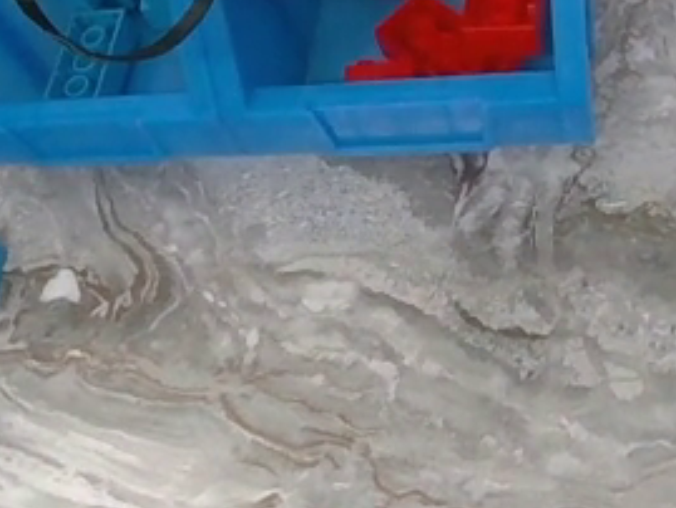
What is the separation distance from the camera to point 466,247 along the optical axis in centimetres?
41.8

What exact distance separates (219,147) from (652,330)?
19.8cm

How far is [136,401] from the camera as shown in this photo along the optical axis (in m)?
0.43

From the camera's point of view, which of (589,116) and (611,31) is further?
(611,31)

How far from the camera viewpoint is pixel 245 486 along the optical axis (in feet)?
1.30

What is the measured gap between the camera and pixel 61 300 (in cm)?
46.2

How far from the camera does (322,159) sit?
0.46 meters

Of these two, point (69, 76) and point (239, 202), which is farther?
point (69, 76)

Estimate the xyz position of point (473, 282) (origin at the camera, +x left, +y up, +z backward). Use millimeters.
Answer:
(-55, -11, -409)

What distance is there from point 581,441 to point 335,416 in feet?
0.31

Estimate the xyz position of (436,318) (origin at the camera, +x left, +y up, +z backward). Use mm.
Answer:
(-40, -25, -407)

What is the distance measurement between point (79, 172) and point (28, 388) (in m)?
0.12

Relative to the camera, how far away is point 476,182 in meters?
0.43

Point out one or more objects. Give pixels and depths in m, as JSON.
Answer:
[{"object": "bin", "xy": [320, 121], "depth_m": 0.408}]

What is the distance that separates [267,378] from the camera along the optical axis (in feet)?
1.36

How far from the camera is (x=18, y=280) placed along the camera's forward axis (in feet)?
1.56

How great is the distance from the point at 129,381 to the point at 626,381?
0.21 meters

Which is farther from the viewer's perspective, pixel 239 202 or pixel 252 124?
pixel 239 202
